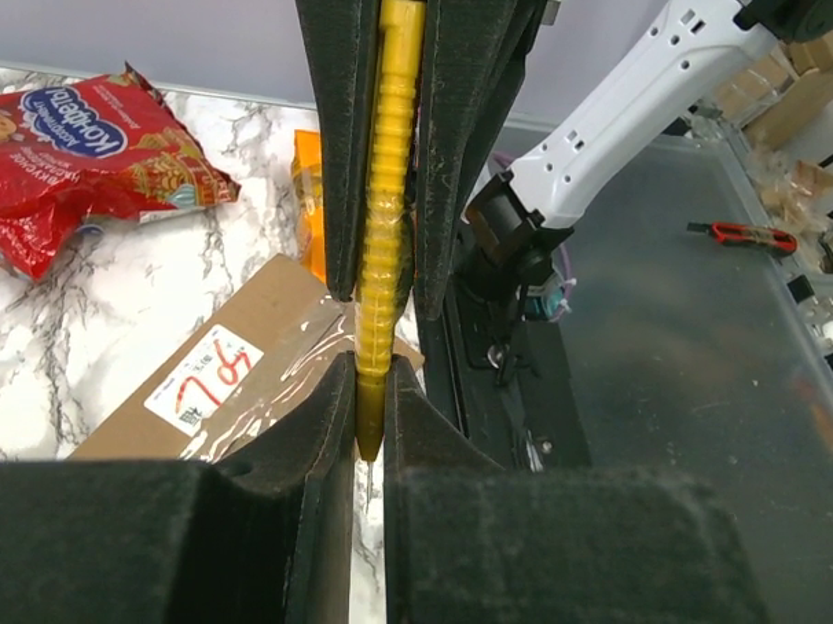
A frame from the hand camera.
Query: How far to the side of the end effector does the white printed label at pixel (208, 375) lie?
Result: 123 mm to the left
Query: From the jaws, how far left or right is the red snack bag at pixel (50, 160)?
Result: 283 mm to the left
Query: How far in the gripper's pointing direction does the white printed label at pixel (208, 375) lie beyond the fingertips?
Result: roughly 116 mm
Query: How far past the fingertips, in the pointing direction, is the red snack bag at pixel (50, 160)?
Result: roughly 295 mm
